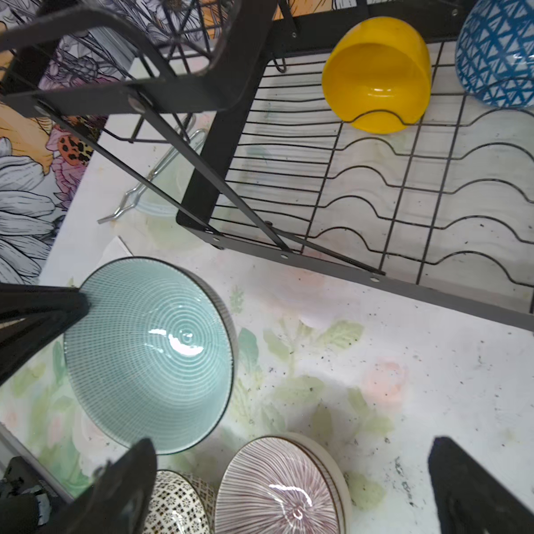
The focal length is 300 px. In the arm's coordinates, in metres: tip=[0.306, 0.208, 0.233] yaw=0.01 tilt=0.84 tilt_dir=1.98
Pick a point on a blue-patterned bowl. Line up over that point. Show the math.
Blue-patterned bowl: at (531, 47)
Where the gripper would land: (382, 403)
Error right in the image ≈ 0.152 m
Error up in the image ≈ 0.268 m
Image right, in the arm's axes = (cos(yaw), sin(yaw)) = (cos(0.01), sin(0.01)) = (1.000, 0.010)
Image up, in the arm's axes = (-sin(yaw), cos(yaw)) = (-0.010, 1.000)
Move = error right * image right + error up * image up = 0.152 * (1.000, 0.010) + 0.268 * (-0.010, 1.000) = (0.149, 0.270) m
New position = tip + move = (0.306, 0.208) + (0.149, 0.270) = (0.455, 0.478) m
Distance to move = sqrt(0.149^2 + 0.270^2) = 0.308 m
Lined up to begin with (within 0.02 m)? 0.308 >= 0.02, so no
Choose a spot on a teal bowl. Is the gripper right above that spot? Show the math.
Teal bowl: at (149, 349)
Where the gripper would land: (382, 403)
Error right in the image ≈ -0.136 m
Error up in the image ≈ 0.040 m
Image right, in the arm's axes = (cos(yaw), sin(yaw)) = (cos(0.01), sin(0.01)) = (1.000, 0.010)
Image up, in the arm's axes = (-sin(yaw), cos(yaw)) = (-0.010, 1.000)
Move = error right * image right + error up * image up = -0.136 * (1.000, 0.010) + 0.040 * (-0.010, 1.000) = (-0.136, 0.039) m
New position = tip + move = (0.306, 0.208) + (-0.136, 0.039) = (0.170, 0.247) m
Distance to move = sqrt((-0.136)^2 + 0.039^2) = 0.141 m
Lined up (within 0.02 m)? 0.141 >= 0.02, so no
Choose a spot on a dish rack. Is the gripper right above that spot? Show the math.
Dish rack: at (478, 212)
Where the gripper would land: (382, 403)
Error right in the image ≈ 0.107 m
Error up in the image ≈ 0.167 m
Image right, in the arm's axes = (cos(yaw), sin(yaw)) = (cos(0.01), sin(0.01)) = (1.000, 0.010)
Image up, in the arm's axes = (-sin(yaw), cos(yaw)) = (-0.010, 1.000)
Move = error right * image right + error up * image up = 0.107 * (1.000, 0.010) + 0.167 * (-0.010, 1.000) = (0.105, 0.168) m
New position = tip + move = (0.306, 0.208) + (0.105, 0.168) = (0.411, 0.376) m
Distance to move = sqrt(0.105^2 + 0.168^2) = 0.198 m
Lined up (within 0.02 m)? 0.198 >= 0.02, so no
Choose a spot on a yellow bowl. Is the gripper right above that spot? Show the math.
Yellow bowl: at (378, 63)
Where the gripper would land: (382, 403)
Error right in the image ≈ 0.031 m
Error up in the image ≈ 0.313 m
Image right, in the arm's axes = (cos(yaw), sin(yaw)) = (cos(0.01), sin(0.01)) = (1.000, 0.010)
Image up, in the arm's axes = (-sin(yaw), cos(yaw)) = (-0.010, 1.000)
Move = error right * image right + error up * image up = 0.031 * (1.000, 0.010) + 0.313 * (-0.010, 1.000) = (0.028, 0.313) m
New position = tip + move = (0.306, 0.208) + (0.028, 0.313) = (0.334, 0.521) m
Distance to move = sqrt(0.028^2 + 0.313^2) = 0.314 m
Lined up (within 0.02 m)? 0.314 >= 0.02, so no
